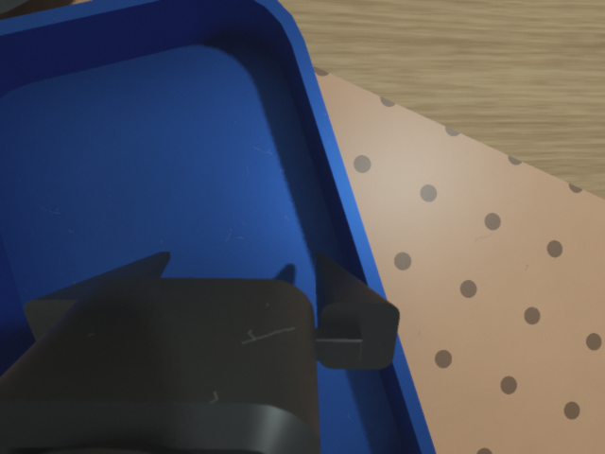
camera distance: the spot at <335, 74> less than the spot at <322, 118>? Yes or no?
No.

Verify: the spot at <565, 45> has smaller depth from the camera than the spot at <340, 383>. Yes or no?
No.

How far is the tray @ <183, 174> to the spot at <565, 45> in inches?
9.4 inches.

From the viewpoint of this shot, is the tray @ <183, 174> under 9 inches away? Yes or no?
Yes.

What depth would a depth sensor at the camera report for the spot at <502, 344> in inches?
7.4 inches.

